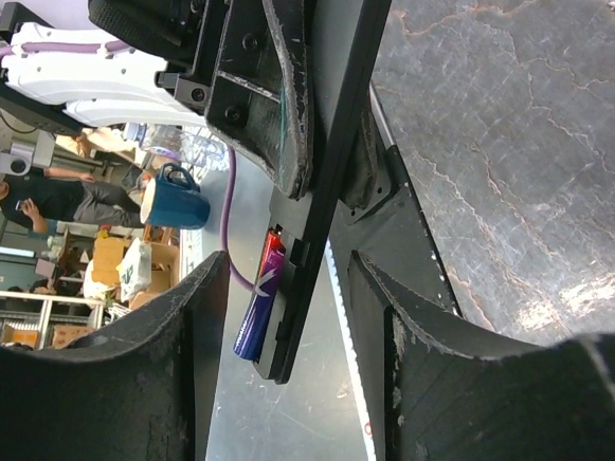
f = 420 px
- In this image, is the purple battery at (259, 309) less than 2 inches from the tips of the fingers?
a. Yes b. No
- a
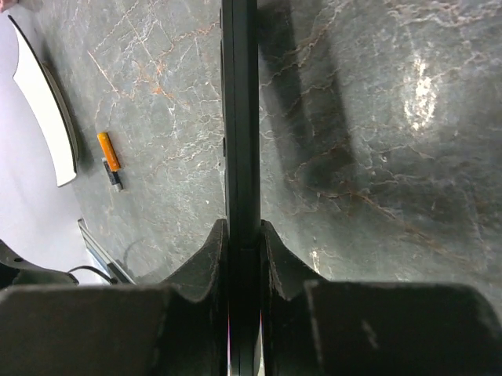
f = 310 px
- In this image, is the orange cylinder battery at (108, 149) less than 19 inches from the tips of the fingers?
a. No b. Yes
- b
